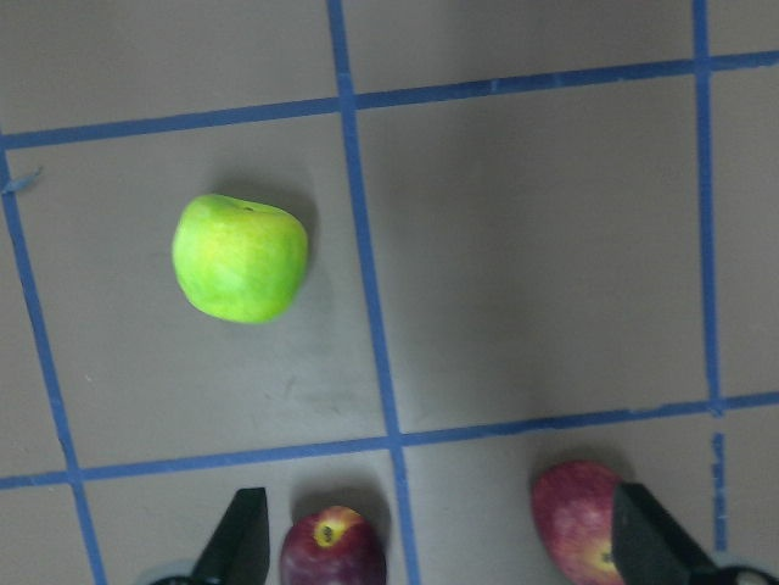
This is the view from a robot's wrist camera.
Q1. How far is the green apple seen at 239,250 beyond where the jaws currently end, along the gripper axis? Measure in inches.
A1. Approx. 6.8 in.

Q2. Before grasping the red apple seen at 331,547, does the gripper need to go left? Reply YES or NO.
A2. YES.

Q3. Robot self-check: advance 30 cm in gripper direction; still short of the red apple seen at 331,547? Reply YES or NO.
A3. NO.

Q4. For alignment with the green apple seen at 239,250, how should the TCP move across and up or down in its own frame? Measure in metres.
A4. Left 0.102 m, up 0.064 m.

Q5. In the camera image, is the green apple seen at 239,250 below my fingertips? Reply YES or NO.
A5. NO.

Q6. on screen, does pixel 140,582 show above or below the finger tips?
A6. Below.

